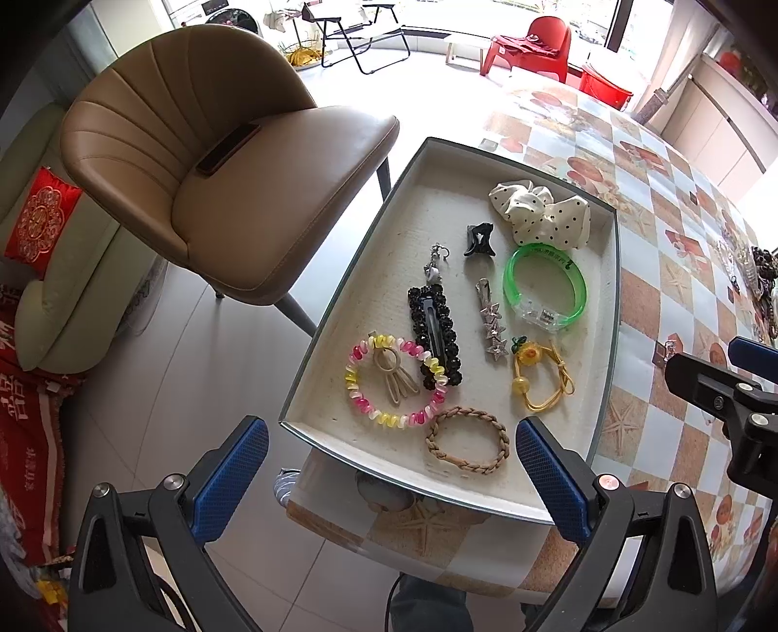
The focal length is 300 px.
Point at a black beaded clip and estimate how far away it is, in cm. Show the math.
Location: (431, 314)
Edge pixels: (416, 340), (455, 332)
Apparent span = sqrt((455 - 416)^2 + (340 - 332)^2) = 40 px
True span ≈ 3.0 cm
Depth = focal length * true span / apparent span = 300 * 3.0 / 40 = 22.5 cm
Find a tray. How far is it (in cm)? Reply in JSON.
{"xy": [441, 191], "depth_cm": 26.8}
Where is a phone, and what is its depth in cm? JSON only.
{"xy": [238, 137], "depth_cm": 50.5}
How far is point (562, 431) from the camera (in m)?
0.197
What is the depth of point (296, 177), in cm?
45.3
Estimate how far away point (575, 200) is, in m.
0.188
